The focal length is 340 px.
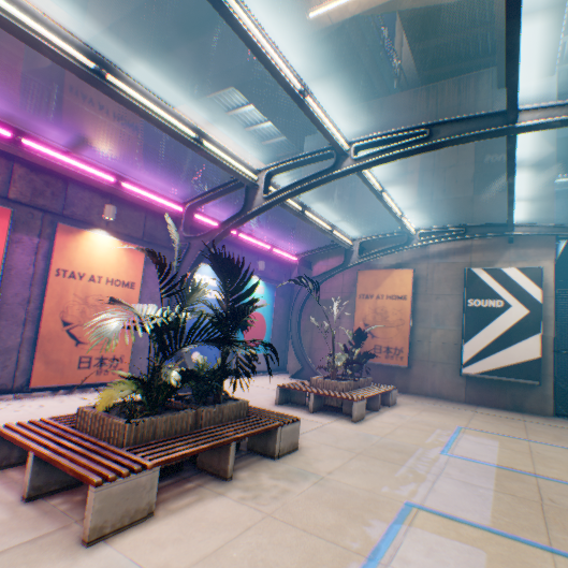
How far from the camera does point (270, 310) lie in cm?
1736

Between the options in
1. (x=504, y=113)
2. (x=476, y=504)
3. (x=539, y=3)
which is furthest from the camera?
(x=539, y=3)

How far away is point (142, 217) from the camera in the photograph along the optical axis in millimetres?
11753

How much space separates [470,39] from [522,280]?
10790 mm

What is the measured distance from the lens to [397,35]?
24402mm

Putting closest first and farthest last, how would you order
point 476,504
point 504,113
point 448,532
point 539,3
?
1. point 448,532
2. point 476,504
3. point 504,113
4. point 539,3

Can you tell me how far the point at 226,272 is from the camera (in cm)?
638

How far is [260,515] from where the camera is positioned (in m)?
4.11

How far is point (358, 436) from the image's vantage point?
304 inches

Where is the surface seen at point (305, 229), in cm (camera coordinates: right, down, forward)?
(129, -310, 1973)

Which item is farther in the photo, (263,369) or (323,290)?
(323,290)

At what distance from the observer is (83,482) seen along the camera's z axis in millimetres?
4642

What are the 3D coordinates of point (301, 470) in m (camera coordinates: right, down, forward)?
(0.30, 3.09, 5.55)

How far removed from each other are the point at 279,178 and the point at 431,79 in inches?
471

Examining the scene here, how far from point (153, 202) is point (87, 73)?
190 inches

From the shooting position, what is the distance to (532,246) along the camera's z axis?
43.9 ft

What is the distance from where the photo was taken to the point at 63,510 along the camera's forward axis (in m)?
4.00

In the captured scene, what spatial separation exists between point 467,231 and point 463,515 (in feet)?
38.1

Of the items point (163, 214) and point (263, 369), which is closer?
point (163, 214)

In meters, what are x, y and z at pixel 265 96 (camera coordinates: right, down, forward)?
(-0.85, -9.40, 17.71)

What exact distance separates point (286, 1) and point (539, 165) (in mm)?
11500

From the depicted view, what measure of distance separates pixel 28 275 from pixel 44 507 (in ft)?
22.7

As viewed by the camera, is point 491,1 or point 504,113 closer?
point 504,113
